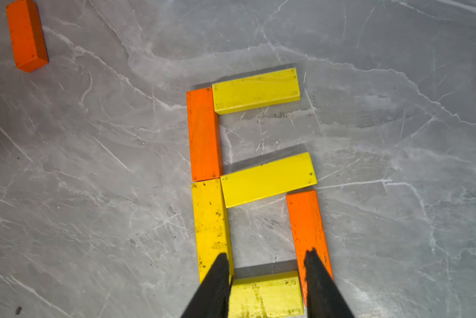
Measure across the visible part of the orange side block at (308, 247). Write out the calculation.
True size ≈ 2.9 cm
Endpoints: (295, 250), (327, 244)
Size in pixels = √((327 − 295)² + (250 − 244)²) = 33 px
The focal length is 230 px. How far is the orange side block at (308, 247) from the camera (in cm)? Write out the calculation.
Depth = focal length × true size ÷ size in pixels = 230 × 2.9 ÷ 33 = 20.2 cm
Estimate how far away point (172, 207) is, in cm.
23.7
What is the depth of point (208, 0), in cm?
27.5
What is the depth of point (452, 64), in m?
0.230
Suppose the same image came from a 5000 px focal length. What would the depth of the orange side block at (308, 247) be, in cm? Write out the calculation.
Depth = focal length × true size ÷ size in pixels = 5000 × 2.9 ÷ 33 = 439.4 cm
